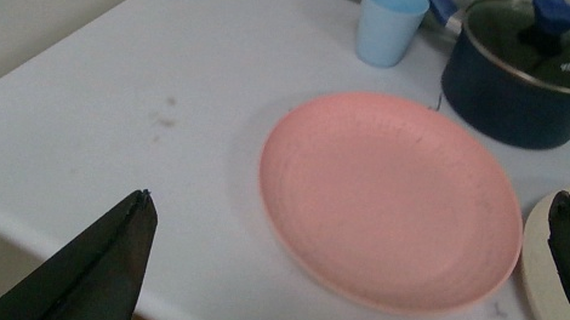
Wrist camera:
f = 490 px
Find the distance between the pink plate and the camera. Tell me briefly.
About 16.8in from the camera.
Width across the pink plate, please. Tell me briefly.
About 8.7in across.
